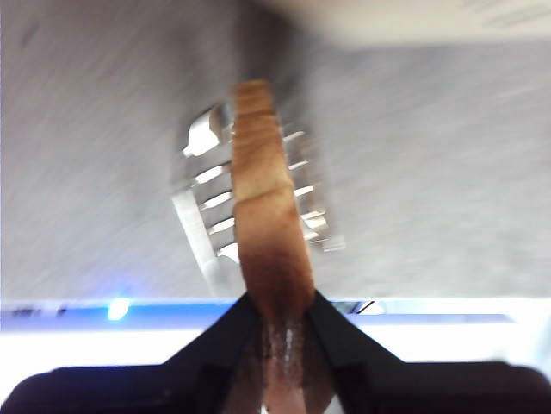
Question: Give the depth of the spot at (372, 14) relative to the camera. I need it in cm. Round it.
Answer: That's 26 centimetres.

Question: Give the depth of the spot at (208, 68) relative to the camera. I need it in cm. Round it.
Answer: Maybe 24 centimetres.

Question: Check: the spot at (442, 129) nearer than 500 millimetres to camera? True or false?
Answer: True.

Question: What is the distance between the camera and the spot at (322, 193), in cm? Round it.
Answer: About 30 centimetres.

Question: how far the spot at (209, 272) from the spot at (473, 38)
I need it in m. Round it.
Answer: They're about 0.27 metres apart.

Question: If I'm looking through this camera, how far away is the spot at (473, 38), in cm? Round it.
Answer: The spot at (473, 38) sits about 30 centimetres away.

